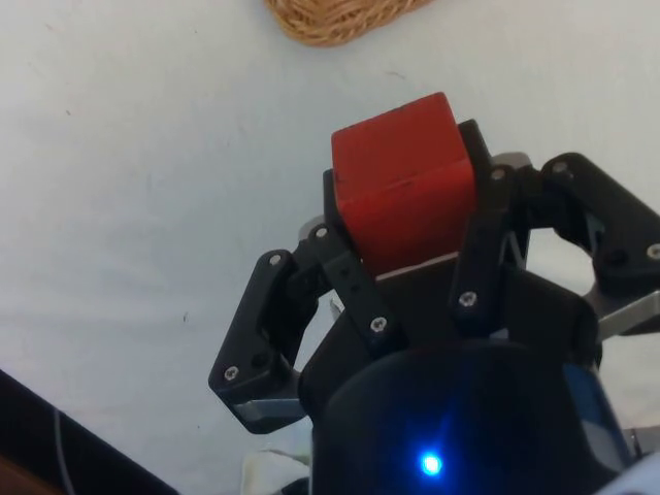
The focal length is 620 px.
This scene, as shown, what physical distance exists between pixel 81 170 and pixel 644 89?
1.536ft

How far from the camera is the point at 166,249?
1.973 ft

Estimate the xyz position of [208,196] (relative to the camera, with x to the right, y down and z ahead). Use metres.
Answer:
(-0.110, -0.056, 0.561)

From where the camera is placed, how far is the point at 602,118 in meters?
0.526

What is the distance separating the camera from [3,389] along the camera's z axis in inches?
31.33

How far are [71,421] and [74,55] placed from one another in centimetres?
50.1

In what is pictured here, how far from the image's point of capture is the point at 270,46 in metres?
0.470

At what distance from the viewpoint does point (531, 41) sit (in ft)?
1.566

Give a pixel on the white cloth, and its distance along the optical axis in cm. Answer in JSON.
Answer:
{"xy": [155, 187], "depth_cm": 55.2}

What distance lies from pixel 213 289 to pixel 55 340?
192 mm

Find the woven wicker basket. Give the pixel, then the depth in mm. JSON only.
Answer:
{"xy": [336, 18], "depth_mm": 398}

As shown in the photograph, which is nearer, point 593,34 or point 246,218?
point 593,34

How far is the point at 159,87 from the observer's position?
1.599ft

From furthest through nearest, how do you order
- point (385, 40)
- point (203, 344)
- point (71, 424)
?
1. point (71, 424)
2. point (203, 344)
3. point (385, 40)

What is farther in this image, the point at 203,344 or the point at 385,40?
the point at 203,344

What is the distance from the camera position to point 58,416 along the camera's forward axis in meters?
0.785

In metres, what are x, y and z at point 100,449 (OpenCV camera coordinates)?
(-0.308, 0.253, 0.841)

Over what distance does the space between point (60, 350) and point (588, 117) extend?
58.1 cm

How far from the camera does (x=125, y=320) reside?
2.189 ft

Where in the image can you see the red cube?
(403, 191)
